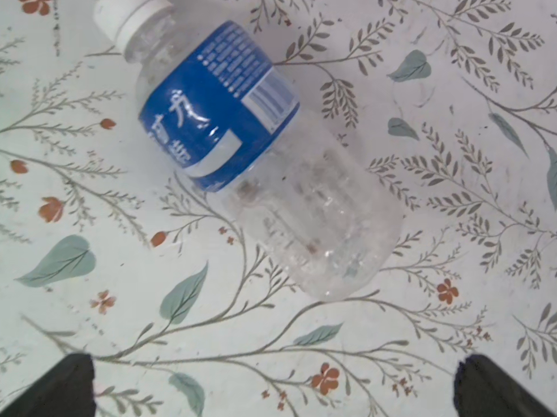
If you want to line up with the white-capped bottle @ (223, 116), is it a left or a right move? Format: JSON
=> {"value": "left"}
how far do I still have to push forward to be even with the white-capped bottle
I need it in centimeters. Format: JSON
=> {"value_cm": 7.9}
